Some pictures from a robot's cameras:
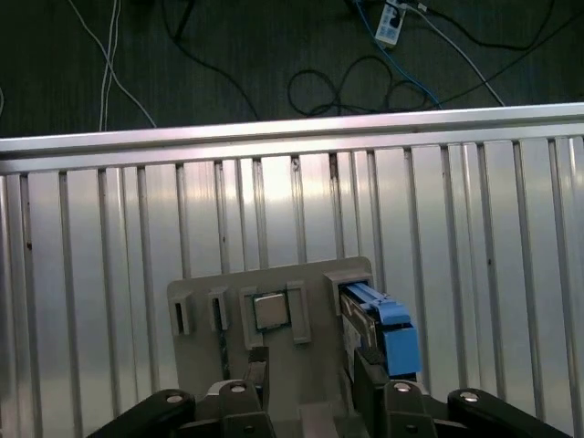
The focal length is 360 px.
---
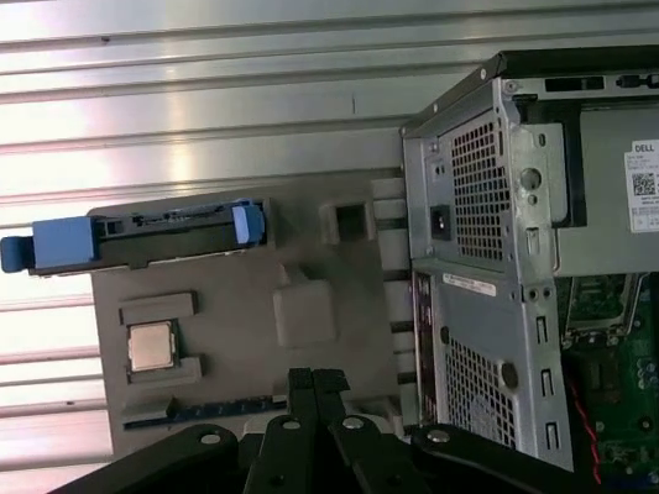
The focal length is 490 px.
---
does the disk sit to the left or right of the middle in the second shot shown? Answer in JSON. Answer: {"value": "left"}
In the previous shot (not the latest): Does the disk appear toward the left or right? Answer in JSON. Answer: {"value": "right"}
